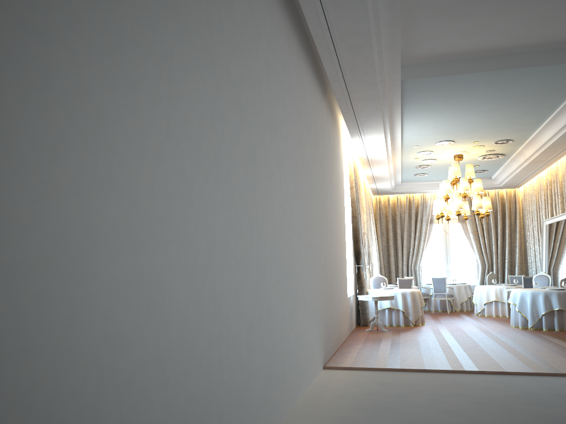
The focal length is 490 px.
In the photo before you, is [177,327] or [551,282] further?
[551,282]

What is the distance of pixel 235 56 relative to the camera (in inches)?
141

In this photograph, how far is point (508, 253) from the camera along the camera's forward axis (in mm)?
16656

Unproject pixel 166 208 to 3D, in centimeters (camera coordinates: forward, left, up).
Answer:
(242, 58, 2)

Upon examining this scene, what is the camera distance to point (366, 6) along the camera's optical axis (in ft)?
16.8

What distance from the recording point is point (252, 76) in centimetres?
401

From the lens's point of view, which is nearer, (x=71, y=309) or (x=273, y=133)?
(x=71, y=309)

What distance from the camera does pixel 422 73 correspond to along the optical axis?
25.4ft

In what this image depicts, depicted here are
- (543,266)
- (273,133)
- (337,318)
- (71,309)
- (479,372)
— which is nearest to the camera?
(71,309)

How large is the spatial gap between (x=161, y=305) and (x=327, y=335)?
5.32 m

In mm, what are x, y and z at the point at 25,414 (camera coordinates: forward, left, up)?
(1472, 773, -610)

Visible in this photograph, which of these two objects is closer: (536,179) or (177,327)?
(177,327)

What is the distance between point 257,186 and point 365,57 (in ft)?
10.5

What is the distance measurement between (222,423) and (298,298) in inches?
97.1

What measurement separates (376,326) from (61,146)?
32.9ft

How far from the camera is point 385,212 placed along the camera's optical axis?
59.2ft

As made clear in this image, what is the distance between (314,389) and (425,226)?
502 inches

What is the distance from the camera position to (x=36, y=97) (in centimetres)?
158

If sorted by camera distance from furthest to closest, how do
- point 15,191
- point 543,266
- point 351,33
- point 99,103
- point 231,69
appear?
point 543,266 → point 351,33 → point 231,69 → point 99,103 → point 15,191

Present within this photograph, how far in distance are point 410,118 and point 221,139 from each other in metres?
7.35

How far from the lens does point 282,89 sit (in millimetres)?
5058

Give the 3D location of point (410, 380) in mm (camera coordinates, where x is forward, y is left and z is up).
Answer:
(6038, -1569, -2073)

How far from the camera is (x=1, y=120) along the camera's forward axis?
1.43m
